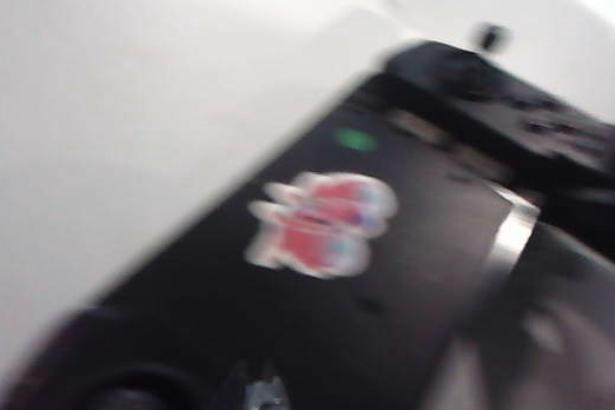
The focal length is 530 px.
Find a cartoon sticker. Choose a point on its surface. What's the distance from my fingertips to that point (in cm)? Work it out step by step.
Where the fingertips would meet: at (251, 384), depth ≈ 9.5 cm
Cartoon sticker: at (321, 220), depth ≈ 16.0 cm
Ahead = object depth − fingertip depth = 16.0 − 9.5 = 6.5 cm
Right of the fingertips ≈ 1.4 cm
Down from the fingertips ≈ -2.3 cm
Total distance = √(ahead² + right² + down²) = √(6.5² + 1.4² + (-2.3)²) = 7.0 cm
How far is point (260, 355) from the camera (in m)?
0.128
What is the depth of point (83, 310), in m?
0.112
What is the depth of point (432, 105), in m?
0.201
